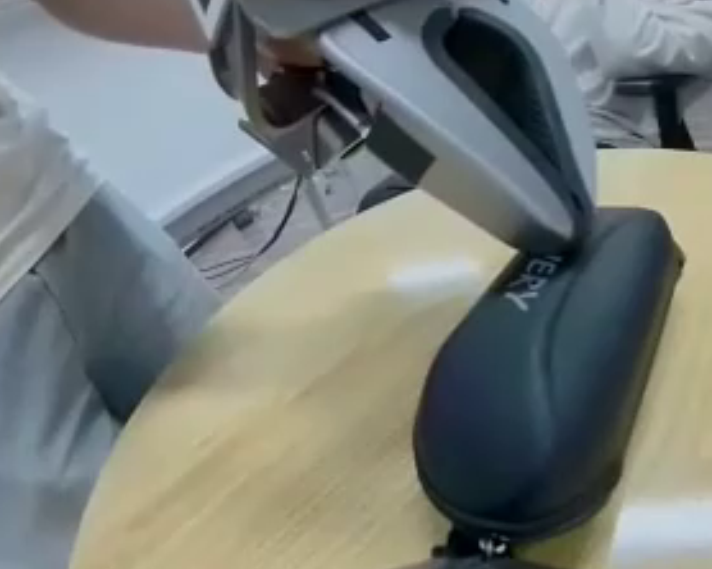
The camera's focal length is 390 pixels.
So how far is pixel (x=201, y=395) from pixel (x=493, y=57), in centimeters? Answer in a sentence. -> As the crow flies, pixel (x=201, y=395) to pixel (x=493, y=57) is 26.8 centimetres.
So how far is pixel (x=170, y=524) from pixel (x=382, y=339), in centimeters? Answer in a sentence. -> As the crow flies, pixel (x=170, y=524) to pixel (x=382, y=339) is 16.0 centimetres.
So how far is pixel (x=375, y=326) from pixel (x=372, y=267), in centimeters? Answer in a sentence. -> As the crow flies, pixel (x=375, y=326) to pixel (x=372, y=267) is 8.0 centimetres.
